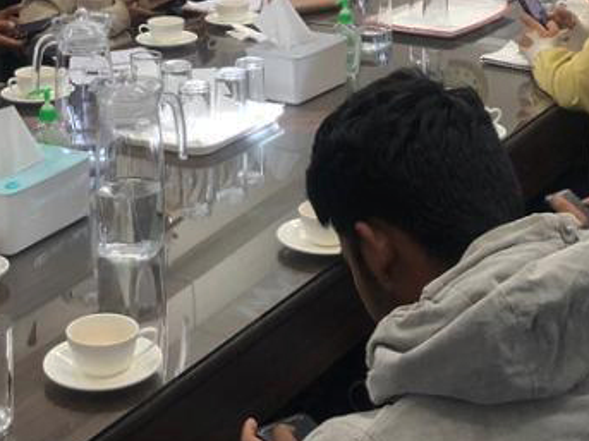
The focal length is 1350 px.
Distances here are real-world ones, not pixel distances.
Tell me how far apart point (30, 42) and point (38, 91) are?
622mm

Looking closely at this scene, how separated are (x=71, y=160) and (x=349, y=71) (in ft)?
2.90

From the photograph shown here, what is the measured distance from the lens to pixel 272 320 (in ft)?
5.66

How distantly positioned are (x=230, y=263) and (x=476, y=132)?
0.68 metres

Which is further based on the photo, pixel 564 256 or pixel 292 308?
pixel 292 308

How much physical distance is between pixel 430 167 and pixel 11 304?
71 centimetres

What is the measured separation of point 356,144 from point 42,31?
6.43 ft

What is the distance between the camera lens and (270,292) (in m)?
1.77

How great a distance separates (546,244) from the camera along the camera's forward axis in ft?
3.49

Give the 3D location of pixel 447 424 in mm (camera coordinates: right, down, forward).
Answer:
(117, 155, 1048)

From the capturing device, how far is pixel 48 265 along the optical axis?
1.83 metres

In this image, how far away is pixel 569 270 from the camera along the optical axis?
3.32ft

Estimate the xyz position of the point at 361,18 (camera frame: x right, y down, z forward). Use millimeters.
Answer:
(147, -445, 2944)

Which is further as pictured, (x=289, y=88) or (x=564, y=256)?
(x=289, y=88)

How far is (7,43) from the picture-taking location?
288 centimetres

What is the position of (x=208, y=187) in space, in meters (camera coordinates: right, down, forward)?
(-0.13, -0.05, 2.12)

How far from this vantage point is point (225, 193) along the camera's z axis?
2.10 m

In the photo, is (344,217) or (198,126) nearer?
(344,217)

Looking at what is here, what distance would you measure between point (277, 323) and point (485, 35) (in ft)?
5.17

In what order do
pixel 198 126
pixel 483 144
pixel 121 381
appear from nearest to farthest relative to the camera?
pixel 483 144
pixel 121 381
pixel 198 126

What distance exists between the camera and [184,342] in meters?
1.64

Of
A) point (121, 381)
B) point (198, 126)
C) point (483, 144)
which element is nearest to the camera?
point (483, 144)

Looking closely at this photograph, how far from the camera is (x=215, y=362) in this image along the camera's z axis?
1.62 meters
